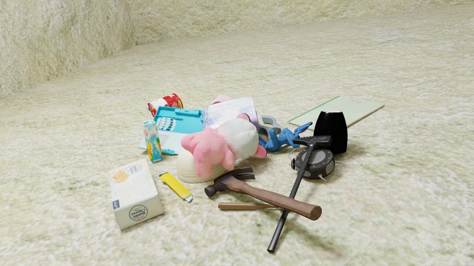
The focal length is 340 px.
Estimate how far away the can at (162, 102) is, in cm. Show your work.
Edge pixels: (147, 111), (181, 100)
Physical span ≈ 14.0 cm
Apparent span = sqrt((181 - 147)^2 + (111 - 100)^2) = 36 px
Distance = focal length * physical span / apparent span = 340 * 14.0 / 36 = 132.2 cm
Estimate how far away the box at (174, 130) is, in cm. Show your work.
Edge pixels: (137, 146), (202, 111)
Physical span ≈ 23.9 cm
Apparent span = sqrt((202 - 137)^2 + (146 - 111)^2) = 74 px
Distance = focal length * physical span / apparent span = 340 * 23.9 / 74 = 109.8 cm
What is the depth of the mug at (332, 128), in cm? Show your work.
Edge pixels: (333, 110), (333, 153)
Physical span ≈ 11.0 cm
Apparent span = 153 - 110 = 43 px
Distance = focal length * physical span / apparent span = 340 * 11.0 / 43 = 87.0 cm
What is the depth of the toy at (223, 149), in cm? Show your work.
Edge pixels: (193, 159), (257, 133)
Physical span ≈ 17.4 cm
Apparent span = sqrt((257 - 193)^2 + (159 - 133)^2) = 69 px
Distance = focal length * physical span / apparent span = 340 * 17.4 / 69 = 85.7 cm
